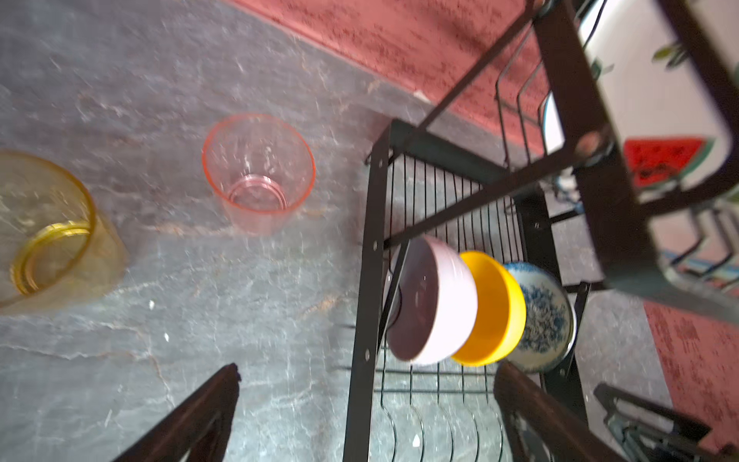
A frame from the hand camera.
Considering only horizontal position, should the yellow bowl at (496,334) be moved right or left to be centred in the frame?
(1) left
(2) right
1
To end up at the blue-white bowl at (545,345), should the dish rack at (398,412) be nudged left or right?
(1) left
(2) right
2
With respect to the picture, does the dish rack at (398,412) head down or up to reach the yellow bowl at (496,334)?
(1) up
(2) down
1
